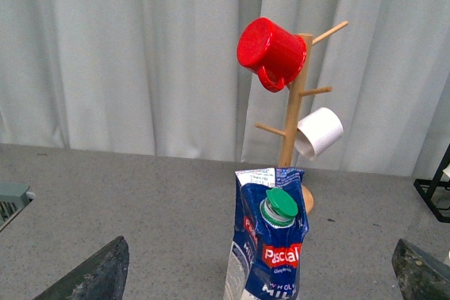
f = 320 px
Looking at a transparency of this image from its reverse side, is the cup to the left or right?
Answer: Left.
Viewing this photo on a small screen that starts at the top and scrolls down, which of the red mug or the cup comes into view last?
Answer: The cup.
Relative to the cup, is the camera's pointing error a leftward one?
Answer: Yes.
